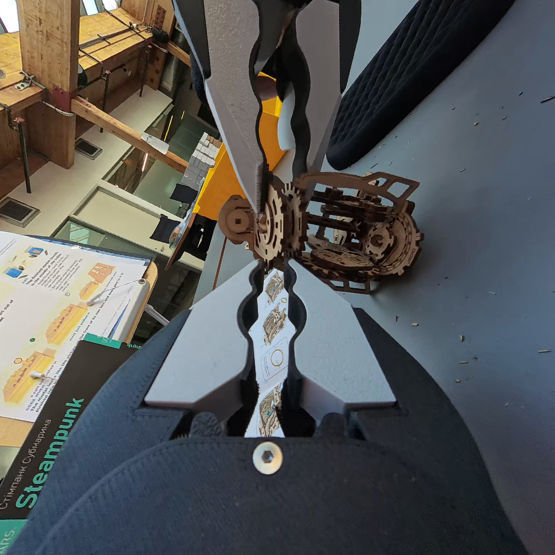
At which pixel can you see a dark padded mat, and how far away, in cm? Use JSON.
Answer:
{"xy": [413, 75], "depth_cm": 21.1}

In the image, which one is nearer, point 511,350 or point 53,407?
point 511,350

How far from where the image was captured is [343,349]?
7.8cm

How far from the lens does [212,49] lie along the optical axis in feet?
0.381

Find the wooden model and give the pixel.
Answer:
[329, 233]

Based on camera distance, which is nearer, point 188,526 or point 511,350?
point 188,526

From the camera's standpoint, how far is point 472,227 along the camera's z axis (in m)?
0.139

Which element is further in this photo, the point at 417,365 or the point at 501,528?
the point at 417,365

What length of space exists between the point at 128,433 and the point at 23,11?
5397mm

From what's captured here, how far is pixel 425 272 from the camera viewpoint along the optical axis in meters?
0.151

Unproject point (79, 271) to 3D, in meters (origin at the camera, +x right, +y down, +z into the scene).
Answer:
(-0.372, -0.010, 0.468)

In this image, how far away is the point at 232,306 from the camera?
9.6 cm

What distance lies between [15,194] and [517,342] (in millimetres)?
5784

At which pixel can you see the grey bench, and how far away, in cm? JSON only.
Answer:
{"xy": [494, 275], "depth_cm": 12.1}

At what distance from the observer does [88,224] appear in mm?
4368

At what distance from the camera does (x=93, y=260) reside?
489mm

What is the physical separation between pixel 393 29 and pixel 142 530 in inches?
18.80

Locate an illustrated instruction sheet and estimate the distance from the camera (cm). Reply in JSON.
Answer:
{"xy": [274, 333], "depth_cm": 25.4}

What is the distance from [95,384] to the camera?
0.862 ft

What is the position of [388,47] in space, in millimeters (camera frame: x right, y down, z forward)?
(116, -240, 270)

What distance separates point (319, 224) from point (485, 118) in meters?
0.124
